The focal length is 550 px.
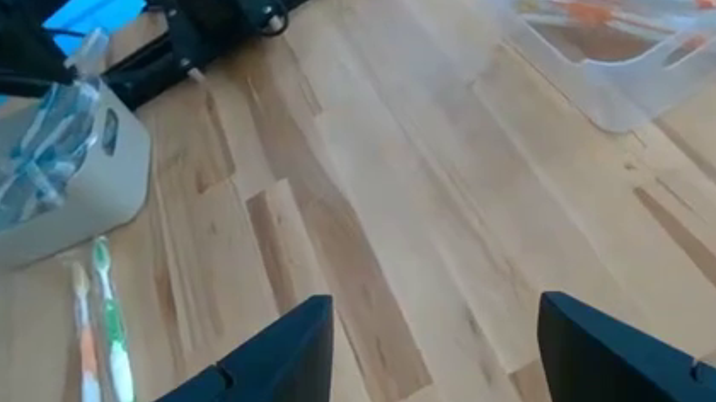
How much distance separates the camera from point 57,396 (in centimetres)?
48.2

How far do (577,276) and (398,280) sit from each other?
125 millimetres

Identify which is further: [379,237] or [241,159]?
[241,159]

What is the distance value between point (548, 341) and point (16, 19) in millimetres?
519

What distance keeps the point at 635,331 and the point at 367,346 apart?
317 millimetres

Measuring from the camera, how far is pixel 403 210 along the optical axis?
1.420ft

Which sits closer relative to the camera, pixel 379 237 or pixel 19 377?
pixel 379 237

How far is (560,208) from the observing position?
37.9 centimetres

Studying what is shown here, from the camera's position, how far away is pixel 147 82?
647 millimetres

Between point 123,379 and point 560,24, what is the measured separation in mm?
455

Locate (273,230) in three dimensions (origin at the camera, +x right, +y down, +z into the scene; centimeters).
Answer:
(-7.1, 2.6, 47.8)

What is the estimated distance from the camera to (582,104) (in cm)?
40.2

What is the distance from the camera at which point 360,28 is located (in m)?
0.57

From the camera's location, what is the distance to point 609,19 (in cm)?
39.2

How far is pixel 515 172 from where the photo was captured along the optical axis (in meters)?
0.41

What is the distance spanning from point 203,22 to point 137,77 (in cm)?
10.1

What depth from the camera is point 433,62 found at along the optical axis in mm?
502

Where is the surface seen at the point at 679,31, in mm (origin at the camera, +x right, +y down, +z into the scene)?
(196, -104, 326)

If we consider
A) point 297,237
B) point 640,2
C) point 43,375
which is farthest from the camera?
point 43,375

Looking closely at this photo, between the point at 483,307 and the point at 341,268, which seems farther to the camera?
the point at 341,268

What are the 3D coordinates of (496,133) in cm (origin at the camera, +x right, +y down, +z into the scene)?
(11.1, -5.3, 43.3)

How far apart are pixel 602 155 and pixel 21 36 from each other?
473mm

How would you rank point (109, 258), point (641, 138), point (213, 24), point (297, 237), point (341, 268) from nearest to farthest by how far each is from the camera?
point (641, 138) → point (341, 268) → point (297, 237) → point (109, 258) → point (213, 24)
